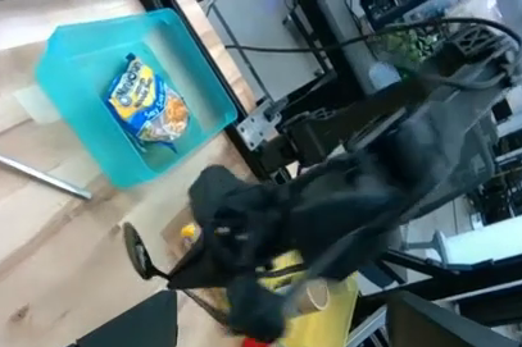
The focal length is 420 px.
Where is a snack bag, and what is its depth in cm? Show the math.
Position in the image: (146, 104)
Opposite edges: (114, 79), (180, 134)
Apparent size = sqrt((180 - 114)^2 + (134 - 79)^2) = 86 px
True size ≈ 10.8 cm
Depth = focal length * true size / apparent size = 420 * 10.8 / 86 = 52.7 cm
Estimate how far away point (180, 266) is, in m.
0.404
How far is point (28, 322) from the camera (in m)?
0.372
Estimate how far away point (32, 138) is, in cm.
43.5
